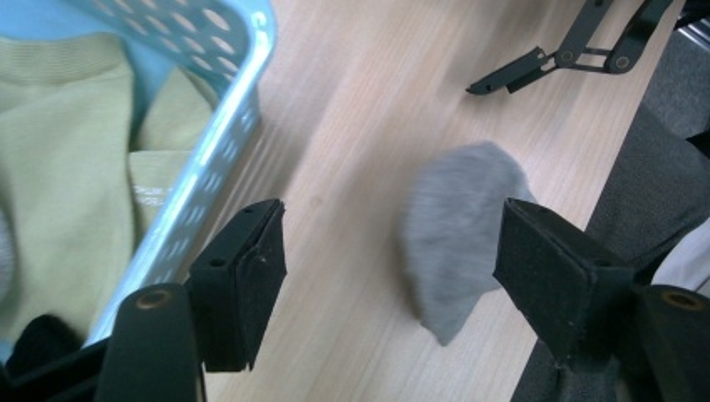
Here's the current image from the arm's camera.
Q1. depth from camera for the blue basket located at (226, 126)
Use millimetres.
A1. Roughly 101 millimetres.

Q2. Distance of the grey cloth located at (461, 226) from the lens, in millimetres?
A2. Roughly 195 millimetres.

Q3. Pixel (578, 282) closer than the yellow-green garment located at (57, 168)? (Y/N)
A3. Y.

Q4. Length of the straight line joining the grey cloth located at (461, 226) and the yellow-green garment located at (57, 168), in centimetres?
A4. Roughly 19.0 centimetres.

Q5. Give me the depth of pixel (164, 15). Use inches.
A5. Roughly 5.1 inches.

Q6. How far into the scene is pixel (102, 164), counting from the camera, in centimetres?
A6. Roughly 14.7 centimetres.

